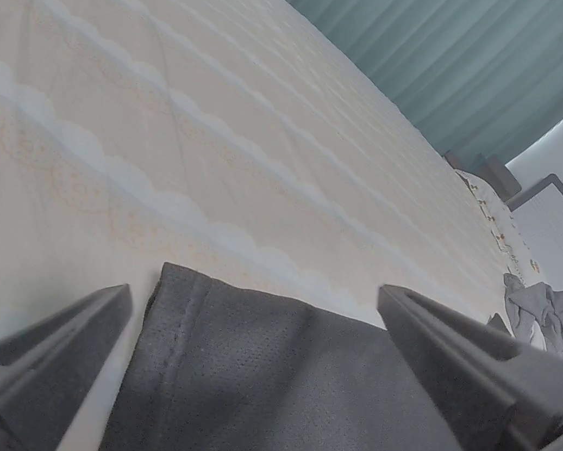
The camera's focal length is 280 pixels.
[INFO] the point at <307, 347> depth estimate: 125 mm
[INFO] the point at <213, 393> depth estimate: 88 mm
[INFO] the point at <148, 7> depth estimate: 184 mm
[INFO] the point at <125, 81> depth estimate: 133 mm
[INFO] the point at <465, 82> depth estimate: 1260 mm
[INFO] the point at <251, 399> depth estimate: 96 mm
